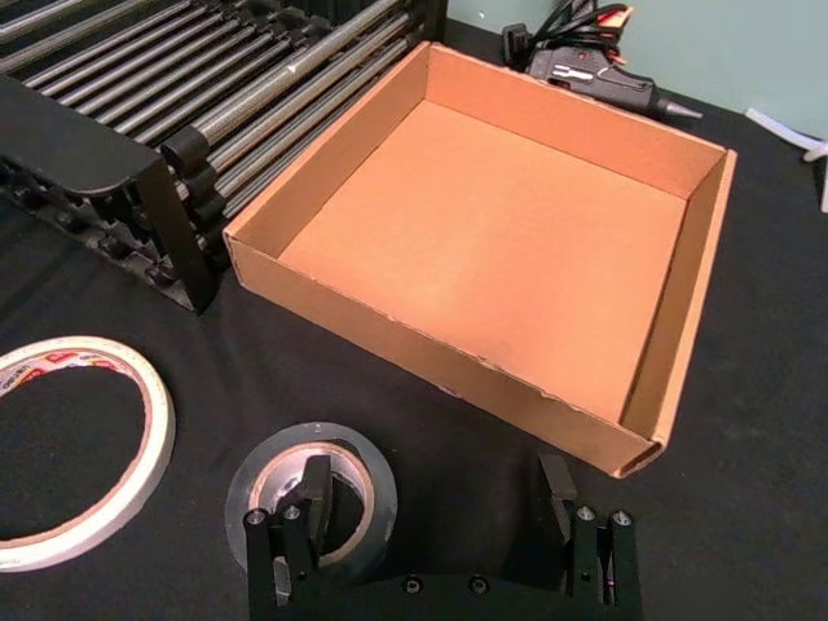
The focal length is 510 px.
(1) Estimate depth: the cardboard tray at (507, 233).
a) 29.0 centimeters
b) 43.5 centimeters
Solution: a
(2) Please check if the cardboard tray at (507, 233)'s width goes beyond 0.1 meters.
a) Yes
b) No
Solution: a
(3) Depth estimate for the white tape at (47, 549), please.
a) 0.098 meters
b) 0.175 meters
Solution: b
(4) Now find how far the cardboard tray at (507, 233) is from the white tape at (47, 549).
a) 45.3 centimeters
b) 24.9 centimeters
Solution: b
